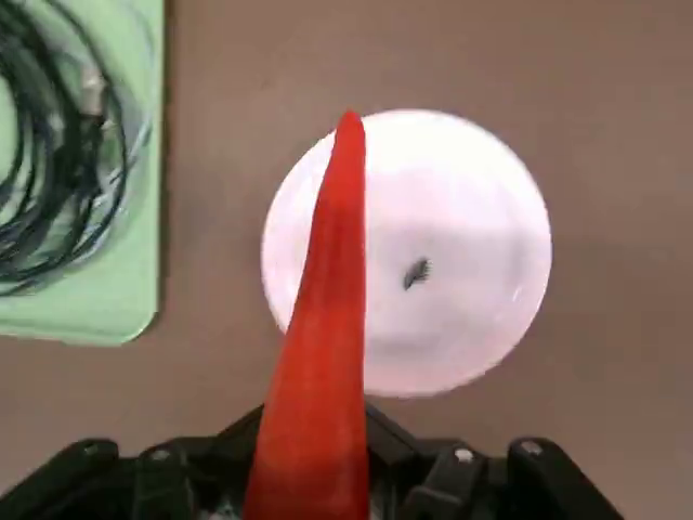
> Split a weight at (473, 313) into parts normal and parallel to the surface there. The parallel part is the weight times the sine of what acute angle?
7°
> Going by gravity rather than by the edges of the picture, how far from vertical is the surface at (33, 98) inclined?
61°
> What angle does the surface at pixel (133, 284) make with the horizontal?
1°
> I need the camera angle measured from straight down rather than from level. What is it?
9°
